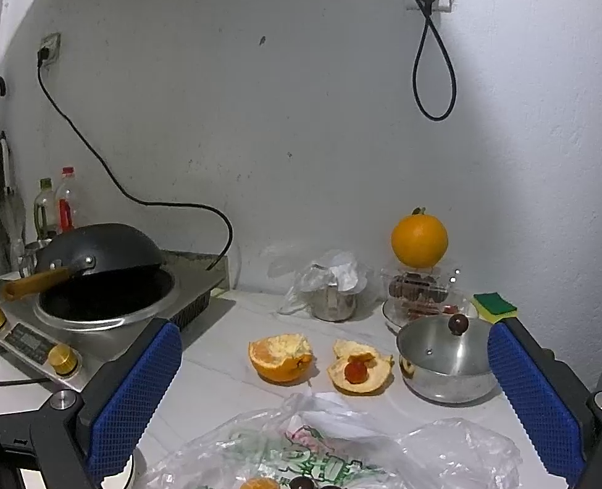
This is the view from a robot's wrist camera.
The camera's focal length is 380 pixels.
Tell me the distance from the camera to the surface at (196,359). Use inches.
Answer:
22.9
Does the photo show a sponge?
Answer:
yep
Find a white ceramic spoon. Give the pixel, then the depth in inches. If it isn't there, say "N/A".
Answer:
N/A
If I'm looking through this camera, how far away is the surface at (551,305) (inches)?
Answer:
27.3
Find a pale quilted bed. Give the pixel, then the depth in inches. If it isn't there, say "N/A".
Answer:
N/A
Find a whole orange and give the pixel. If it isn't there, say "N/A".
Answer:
(418,241)
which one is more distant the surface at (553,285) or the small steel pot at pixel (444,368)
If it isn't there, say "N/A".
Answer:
surface at (553,285)
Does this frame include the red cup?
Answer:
nope
